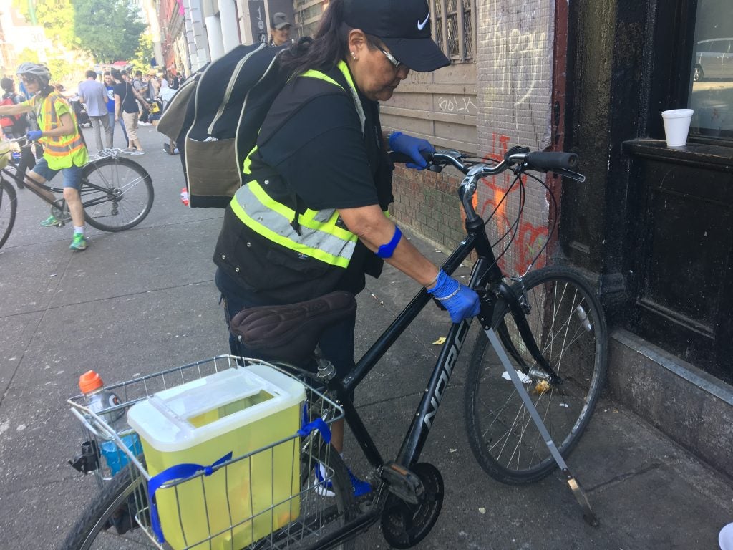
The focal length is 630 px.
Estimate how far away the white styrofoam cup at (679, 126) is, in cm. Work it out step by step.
Edges: (677, 108), (677, 147)
Actual span ≈ 16.9 cm
Span in pixels = 147 - 108 = 39 px
Distance = focal length × actual span / span in pixels = 630 × 16.9 / 39 = 273.0 cm
